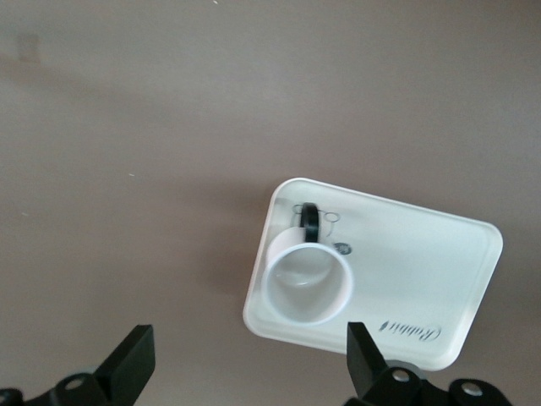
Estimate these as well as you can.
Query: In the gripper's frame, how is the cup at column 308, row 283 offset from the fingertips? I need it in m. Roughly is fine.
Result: right by 0.05 m / down by 0.06 m / forward by 0.25 m
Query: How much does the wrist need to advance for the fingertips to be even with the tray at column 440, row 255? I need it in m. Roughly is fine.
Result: about 0.26 m
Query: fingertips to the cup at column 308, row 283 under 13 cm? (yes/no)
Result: no
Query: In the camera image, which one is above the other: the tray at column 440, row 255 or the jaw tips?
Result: the tray at column 440, row 255
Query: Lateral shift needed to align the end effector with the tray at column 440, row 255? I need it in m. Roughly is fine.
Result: right by 0.23 m
